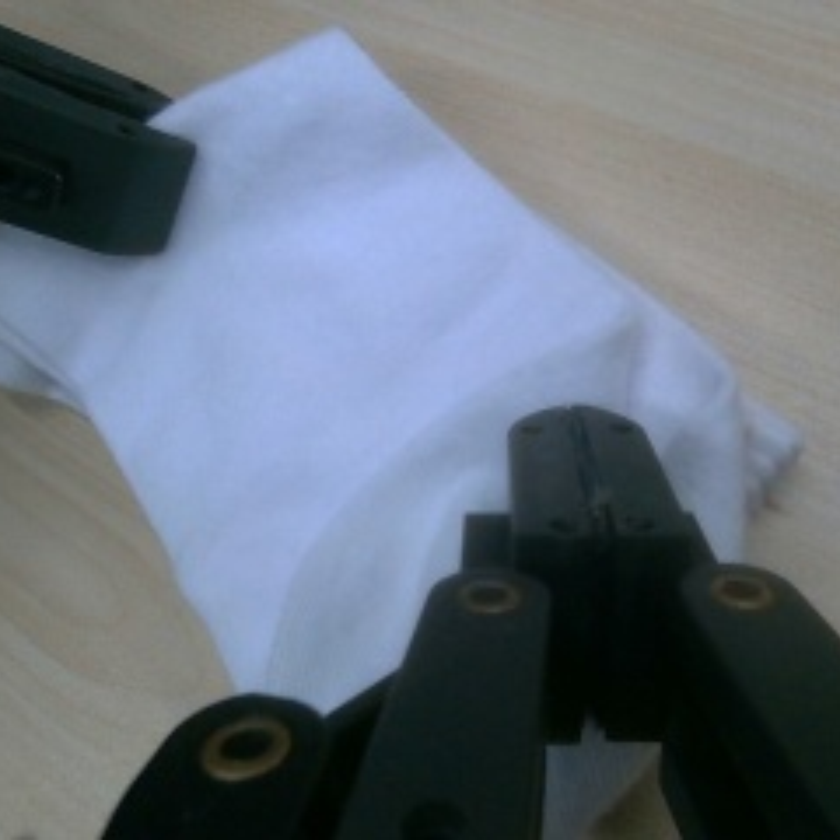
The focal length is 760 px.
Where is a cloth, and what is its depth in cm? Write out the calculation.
Pixel: (337, 369)
Edge pixels: (170, 548), (559, 233)
Apparent span = √((559 - 170)² + (548 - 233)²) = 501 px
Physical span ≈ 7.7 cm
Distance = focal length · physical span / apparent span = 760 · 7.7 / 501 = 11.7 cm
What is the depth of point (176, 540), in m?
0.118
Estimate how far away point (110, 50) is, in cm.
18.3
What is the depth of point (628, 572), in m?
0.069
